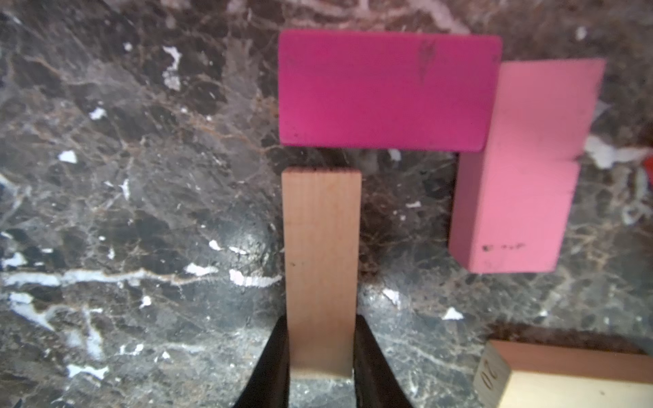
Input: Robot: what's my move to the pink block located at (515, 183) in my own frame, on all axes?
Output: 6 centimeters to the right, 6 centimeters up, 0 centimeters forward
